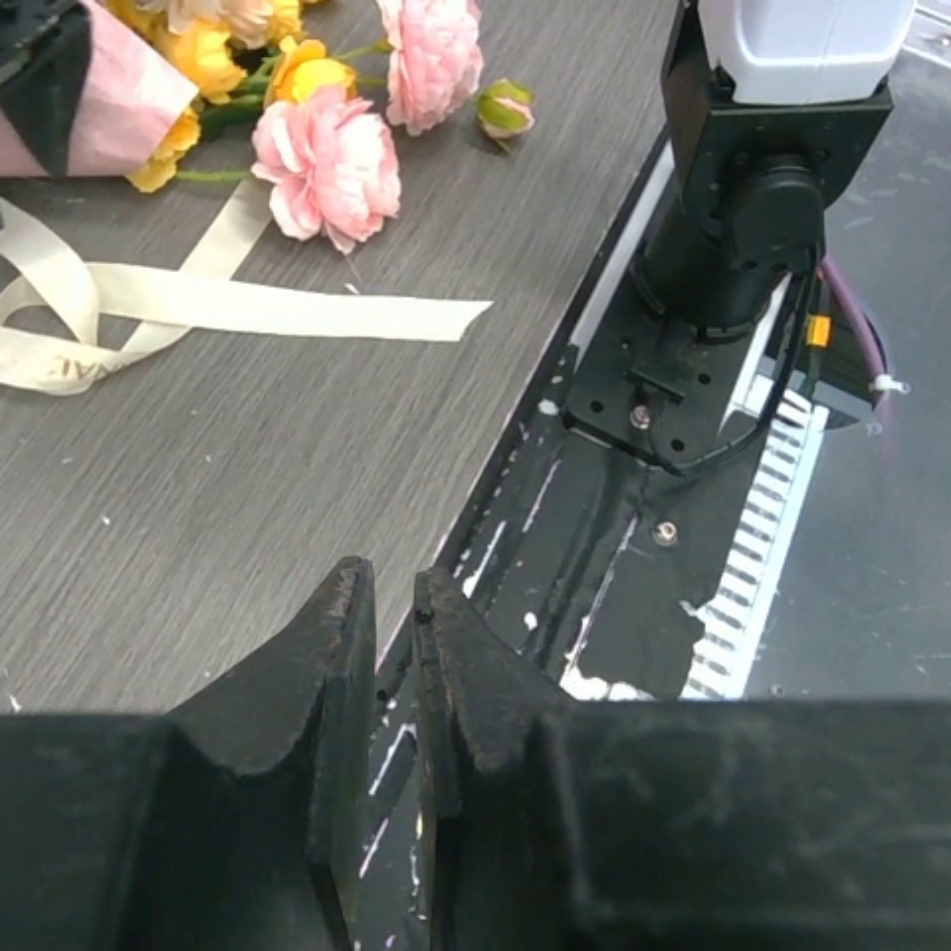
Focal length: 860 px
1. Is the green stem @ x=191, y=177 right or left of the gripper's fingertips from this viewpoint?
left
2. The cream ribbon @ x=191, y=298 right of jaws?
No
